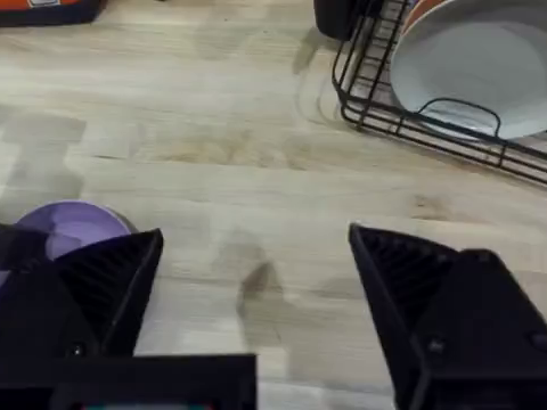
From where this photo was taken, how far away is the white plate at [497, 63]?
[A] 15.7 in
[B] 29.8 in
A
I want to know how far the rack at [370, 108] is from the camera.
[A] 13.3 in
[B] 19.2 in
B
What's the camera depth reading for the spot at [156, 106]?
[A] 19.6 in
[B] 9.0 in
[C] 42.5 in
A
For this image, determine the depth of the spot at [386, 48].
[A] 9.8 in
[B] 19.5 in
B
Which one is closer to the lens, the spot at [546, 251] or the spot at [299, 27], in this image?
[A] the spot at [546, 251]
[B] the spot at [299, 27]
A
What's the z-distance of the spot at [312, 33] from the camera?
[A] 20.2 in
[B] 63.7 in
[C] 29.7 in
[D] 43.5 in
A
